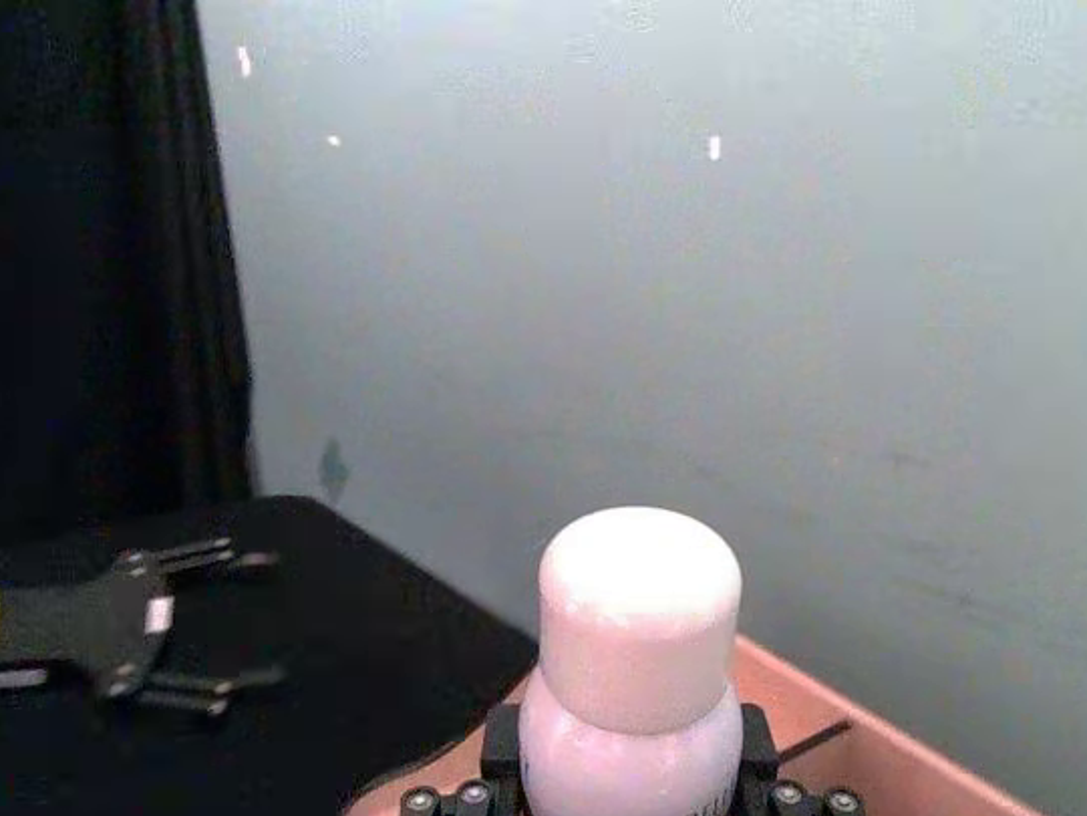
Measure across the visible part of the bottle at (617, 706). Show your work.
Real size ≈ 3.8 cm
Edge pixels: (521, 707), (737, 705)
Size in pixels = √((737 - 521)² + (707 - 705)²) = 216 px
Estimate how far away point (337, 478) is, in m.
0.857
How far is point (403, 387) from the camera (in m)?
0.714
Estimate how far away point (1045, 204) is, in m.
0.312
